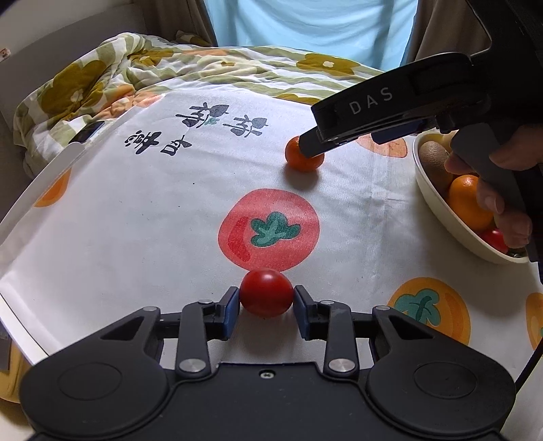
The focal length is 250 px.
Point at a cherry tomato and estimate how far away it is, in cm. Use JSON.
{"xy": [266, 293], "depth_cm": 13.5}
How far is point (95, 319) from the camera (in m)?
0.150
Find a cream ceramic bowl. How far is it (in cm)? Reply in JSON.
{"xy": [438, 206], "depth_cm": 18.9}
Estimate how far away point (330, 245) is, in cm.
19.4
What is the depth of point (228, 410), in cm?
4.6
